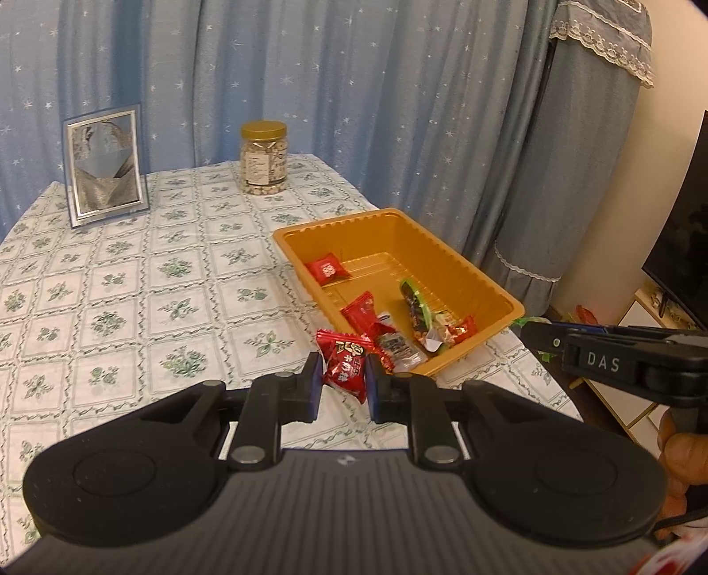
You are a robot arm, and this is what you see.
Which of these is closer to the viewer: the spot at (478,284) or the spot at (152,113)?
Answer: The spot at (478,284).
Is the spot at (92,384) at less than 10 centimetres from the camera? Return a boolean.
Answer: False
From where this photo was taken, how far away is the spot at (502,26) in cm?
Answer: 86.7 centimetres.
